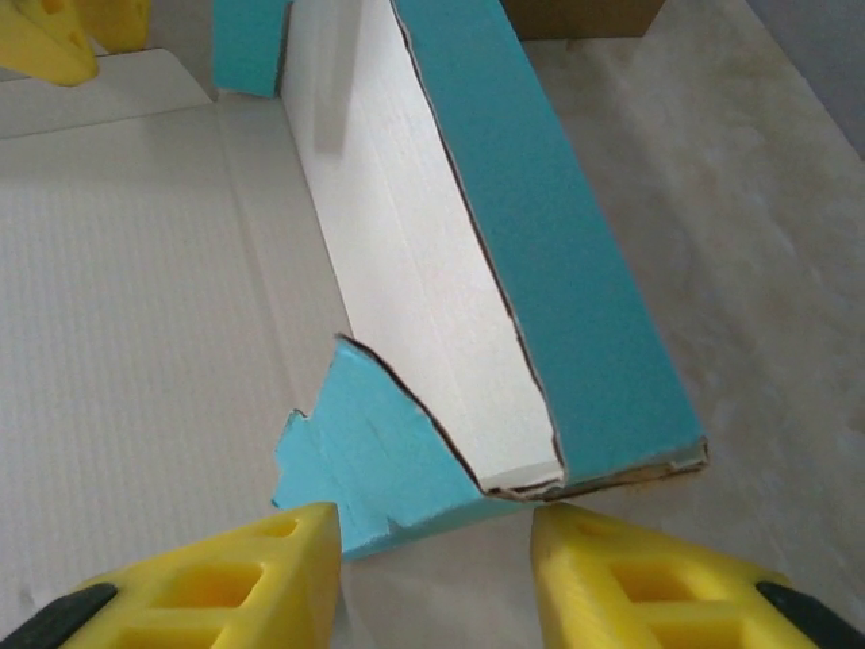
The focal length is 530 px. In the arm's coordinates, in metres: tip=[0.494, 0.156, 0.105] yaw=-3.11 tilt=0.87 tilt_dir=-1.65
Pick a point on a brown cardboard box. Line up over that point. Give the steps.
Brown cardboard box: at (535, 19)
Where the gripper would land: (397, 545)
Offset right in the image ≈ 0.059 m
Offset up in the image ≈ 0.234 m
Image right, in the arm's axes = (cos(yaw), sin(yaw)) = (cos(-3.11), sin(-3.11)) = (-1.000, -0.032)
Image up, in the arm's axes = (-sin(yaw), cos(yaw)) = (0.032, -1.000)
Move = offset right × image right + offset up × image up = 0.059 × (-1.000, -0.032) + 0.234 × (0.032, -1.000) = (-0.052, -0.236) m
Goal = tip + move = (0.494, 0.156) + (-0.052, -0.236) = (0.442, -0.080) m
Length of the move = √((-0.052)² + (-0.236)²) = 0.242 m
Lined up already (within 0.02 m)? 0.242 ≥ 0.02, so no
